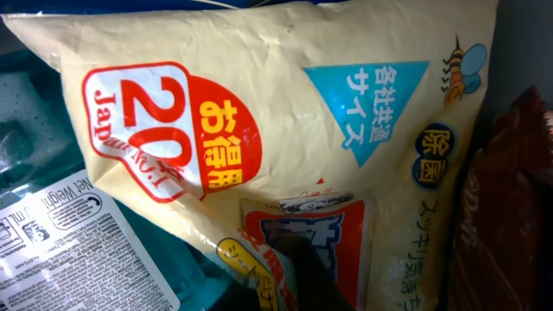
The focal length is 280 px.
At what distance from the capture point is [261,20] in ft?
0.250

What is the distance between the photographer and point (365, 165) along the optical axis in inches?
3.54

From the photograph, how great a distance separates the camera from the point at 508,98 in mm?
114

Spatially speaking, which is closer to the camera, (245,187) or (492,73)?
(245,187)

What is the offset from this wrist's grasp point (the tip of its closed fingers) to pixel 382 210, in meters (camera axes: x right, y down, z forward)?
(0.038, -0.014, 0.004)

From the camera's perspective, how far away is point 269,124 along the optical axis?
7.9 cm

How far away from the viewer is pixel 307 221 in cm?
9.3

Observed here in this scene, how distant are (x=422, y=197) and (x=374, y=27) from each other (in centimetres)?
6.2

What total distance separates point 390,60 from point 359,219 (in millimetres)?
53

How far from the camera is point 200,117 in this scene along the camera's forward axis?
76 mm

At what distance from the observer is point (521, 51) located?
0.112 meters

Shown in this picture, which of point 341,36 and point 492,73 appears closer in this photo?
point 341,36

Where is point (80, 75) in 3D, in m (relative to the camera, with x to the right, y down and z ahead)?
(-0.051, -0.021, 0.071)

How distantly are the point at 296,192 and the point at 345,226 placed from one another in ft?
0.079

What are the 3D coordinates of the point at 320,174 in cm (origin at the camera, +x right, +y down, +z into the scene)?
(1.3, 0.6, 8.5)

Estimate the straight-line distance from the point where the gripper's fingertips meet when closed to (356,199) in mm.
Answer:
33

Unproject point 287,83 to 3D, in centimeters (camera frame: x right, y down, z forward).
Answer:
(0.2, -2.0, 7.8)

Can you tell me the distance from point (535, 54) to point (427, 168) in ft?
0.221

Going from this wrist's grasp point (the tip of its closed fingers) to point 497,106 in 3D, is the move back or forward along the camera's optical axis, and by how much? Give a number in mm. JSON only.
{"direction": "forward", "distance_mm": 19}

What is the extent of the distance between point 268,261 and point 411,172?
60 millimetres

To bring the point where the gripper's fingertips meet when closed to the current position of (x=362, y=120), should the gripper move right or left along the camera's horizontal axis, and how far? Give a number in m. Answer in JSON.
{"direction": "right", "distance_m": 0.026}

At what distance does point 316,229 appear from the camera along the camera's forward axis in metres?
0.094

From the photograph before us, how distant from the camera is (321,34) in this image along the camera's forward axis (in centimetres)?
7.8

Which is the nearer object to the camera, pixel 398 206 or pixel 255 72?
pixel 255 72
